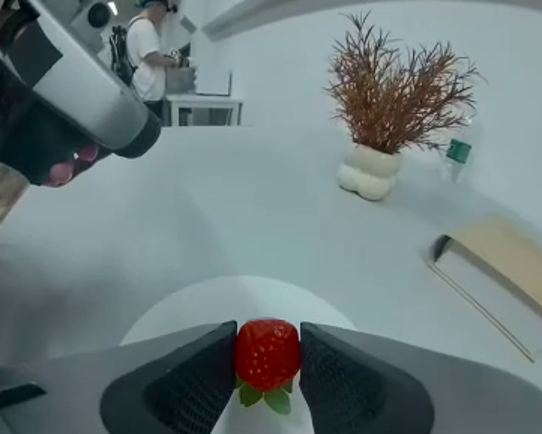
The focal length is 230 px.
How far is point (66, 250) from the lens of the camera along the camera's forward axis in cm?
17.1

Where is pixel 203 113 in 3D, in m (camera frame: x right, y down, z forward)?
(-0.743, -1.142, 2.307)

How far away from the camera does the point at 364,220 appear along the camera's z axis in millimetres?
294

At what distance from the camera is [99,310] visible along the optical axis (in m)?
0.131

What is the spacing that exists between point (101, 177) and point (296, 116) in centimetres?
115.1

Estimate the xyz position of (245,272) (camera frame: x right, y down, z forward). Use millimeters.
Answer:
(-22, 47, 187)

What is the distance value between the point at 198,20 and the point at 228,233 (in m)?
2.985

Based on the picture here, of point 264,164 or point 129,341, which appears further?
point 264,164

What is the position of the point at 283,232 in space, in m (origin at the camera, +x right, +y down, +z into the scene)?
(0.013, 0.016, 0.246)

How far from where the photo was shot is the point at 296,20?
1.053 m

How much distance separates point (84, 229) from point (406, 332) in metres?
0.317

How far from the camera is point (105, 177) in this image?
308 millimetres

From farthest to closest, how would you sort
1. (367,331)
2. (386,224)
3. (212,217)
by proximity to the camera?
1. (386,224)
2. (212,217)
3. (367,331)

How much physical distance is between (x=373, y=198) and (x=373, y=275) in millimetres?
180

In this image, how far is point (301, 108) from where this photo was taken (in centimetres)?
119.5

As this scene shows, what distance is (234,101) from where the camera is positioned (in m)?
1.775

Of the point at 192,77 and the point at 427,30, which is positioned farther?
the point at 192,77

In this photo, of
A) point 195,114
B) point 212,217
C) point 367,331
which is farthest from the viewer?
point 195,114

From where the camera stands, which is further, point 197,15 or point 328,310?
point 197,15

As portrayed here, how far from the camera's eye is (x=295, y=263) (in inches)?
8.08

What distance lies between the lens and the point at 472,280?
0.178 metres

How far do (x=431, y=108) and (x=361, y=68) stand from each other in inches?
4.48

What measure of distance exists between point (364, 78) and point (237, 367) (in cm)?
35.9
